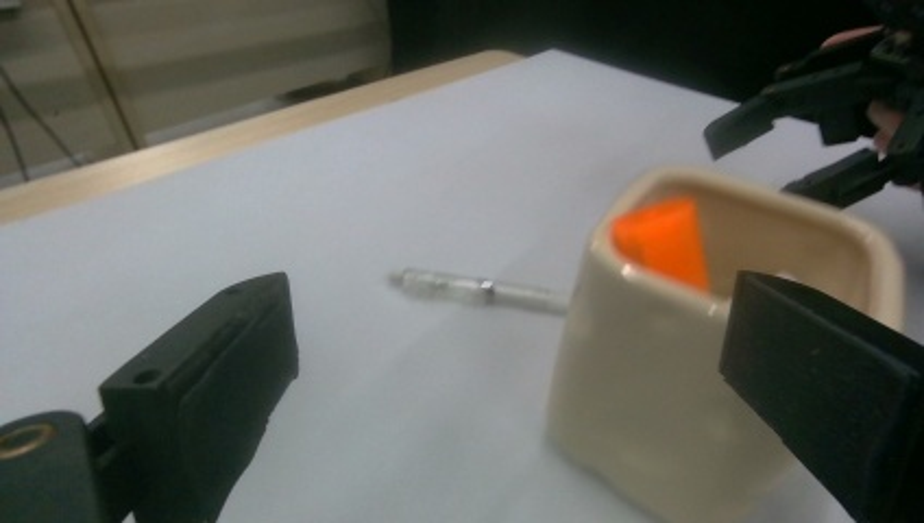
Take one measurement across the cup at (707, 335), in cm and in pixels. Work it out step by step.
Physical span ≈ 12.7 cm
Edges: (606, 479), (805, 198)
Span in pixels = √((805 − 606)² + (479 − 198)²) = 344 px
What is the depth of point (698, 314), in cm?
12.3
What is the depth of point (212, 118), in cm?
144.2
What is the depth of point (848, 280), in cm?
15.6
